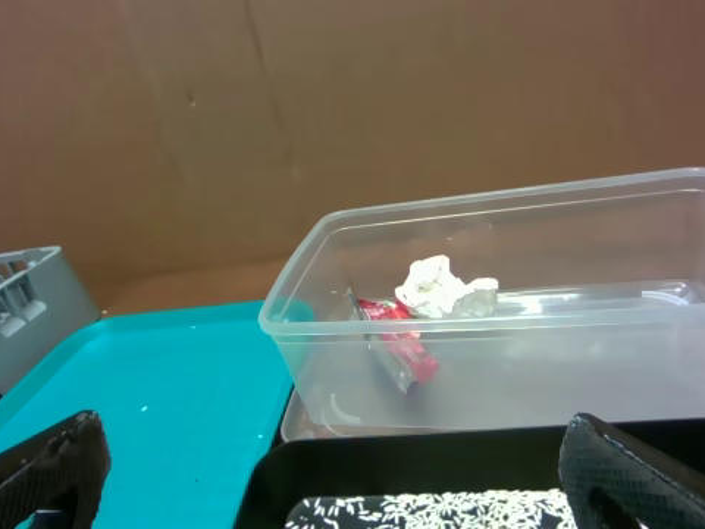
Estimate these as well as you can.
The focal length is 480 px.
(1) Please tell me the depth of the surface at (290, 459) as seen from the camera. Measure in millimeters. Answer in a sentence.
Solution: From the lens, the surface at (290, 459) is about 287 mm away.
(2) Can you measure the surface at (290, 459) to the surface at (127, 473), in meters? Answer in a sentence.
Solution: Between the surface at (290, 459) and the surface at (127, 473), the distance is 0.149 m.
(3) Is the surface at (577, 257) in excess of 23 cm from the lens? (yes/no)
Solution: yes
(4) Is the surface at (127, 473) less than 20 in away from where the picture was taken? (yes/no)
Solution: yes
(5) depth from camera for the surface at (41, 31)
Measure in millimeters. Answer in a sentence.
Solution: Relative to the camera, the surface at (41, 31) sits at a depth of 550 mm.
